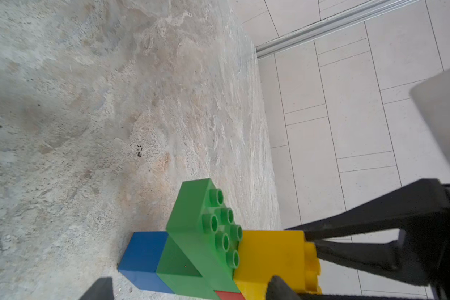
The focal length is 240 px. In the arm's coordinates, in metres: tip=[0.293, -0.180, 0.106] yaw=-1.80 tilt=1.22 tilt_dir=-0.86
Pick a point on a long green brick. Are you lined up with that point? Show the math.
Long green brick: pixel (203, 220)
Spot straight below the gripper: (51, 276)
Error right in the image ≈ 0.014 m
Error up in the image ≈ 0.024 m
Image right, in the arm's axes = (cos(yaw), sin(yaw)) = (cos(-1.80), sin(-1.80)) = (-0.227, -0.974)
Image up, in the arm's axes = (-sin(yaw), cos(yaw)) = (0.974, -0.227)
Move = error right × image right + error up × image up = 0.014 × (-0.227, -0.974) + 0.024 × (0.974, -0.227) = (0.020, -0.019) m
New position = tip + move = (0.293, -0.180) + (0.020, -0.019) = (0.313, -0.199) m
Distance to move = √(0.020² + (-0.019)²) = 0.028 m
Lined up (within 0.02 m)? 0.028 ≥ 0.02, so no
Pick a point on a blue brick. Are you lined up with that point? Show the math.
Blue brick: pixel (145, 258)
Spot straight below the gripper: (51, 276)
Error right in the image ≈ 0.053 m
Error up in the image ≈ 0.008 m
Image right, in the arm's axes = (cos(yaw), sin(yaw)) = (cos(-1.80), sin(-1.80)) = (-0.227, -0.974)
Image up, in the arm's axes = (-sin(yaw), cos(yaw)) = (0.974, -0.227)
Move = error right × image right + error up × image up = 0.053 × (-0.227, -0.974) + 0.008 × (0.974, -0.227) = (-0.004, -0.053) m
New position = tip + move = (0.293, -0.180) + (-0.004, -0.053) = (0.289, -0.233) m
Distance to move = √((-0.004)² + (-0.053)²) = 0.053 m
Lined up (within 0.02 m)? 0.053 ≥ 0.02, so no
